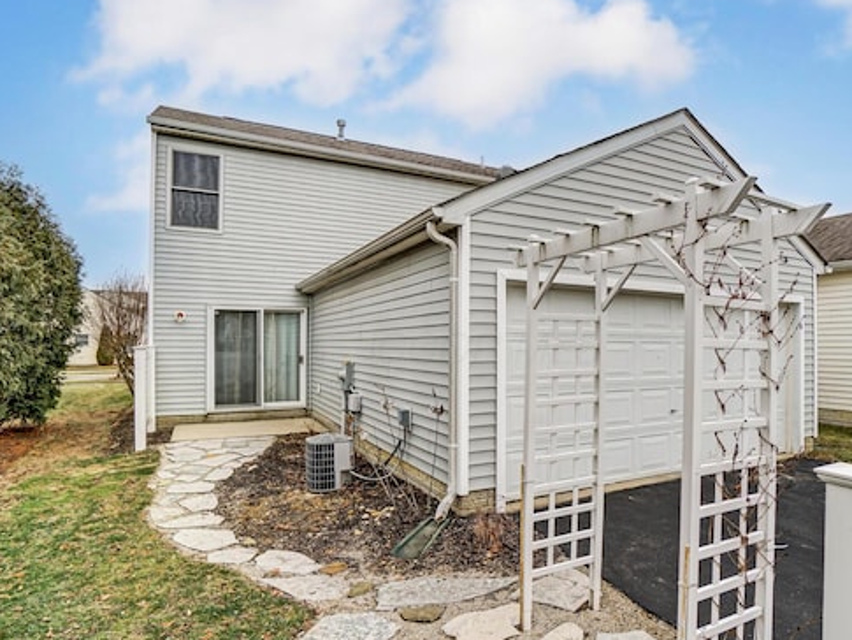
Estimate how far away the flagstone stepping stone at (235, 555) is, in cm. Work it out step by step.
Opposite edges: (206, 558), (257, 553)
Actual size ≈ 39.2 cm
Size in the image = √((257 - 206)² + (558 - 553)²) = 51 px
Focal length ≈ 500 px
Distance = focal length · actual size / size in the image = 500 · 39.2 / 51 = 384.3 cm
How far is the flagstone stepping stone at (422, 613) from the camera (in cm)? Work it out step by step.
Opposite edges: (398, 614), (446, 609)
Actual size ≈ 28.6 cm
Size in the image = √((446 - 398)² + (614 - 609)²) = 48 px
Distance = focal length · actual size / size in the image = 500 · 28.6 / 48 = 297.9 cm
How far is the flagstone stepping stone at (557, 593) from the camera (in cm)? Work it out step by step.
Opposite edges: (532, 591), (590, 591)
Actual size ≈ 37.9 cm
Size in the image = 590 - 532 = 58 px
Distance = focal length · actual size / size in the image = 500 · 37.9 / 58 = 326.7 cm
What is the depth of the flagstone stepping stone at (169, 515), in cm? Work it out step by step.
Opposite edges: (148, 513), (186, 513)
Actual size ≈ 36.4 cm
Size in the image = 186 - 148 = 38 px
Distance = focal length · actual size / size in the image = 500 · 36.4 / 38 = 478.9 cm
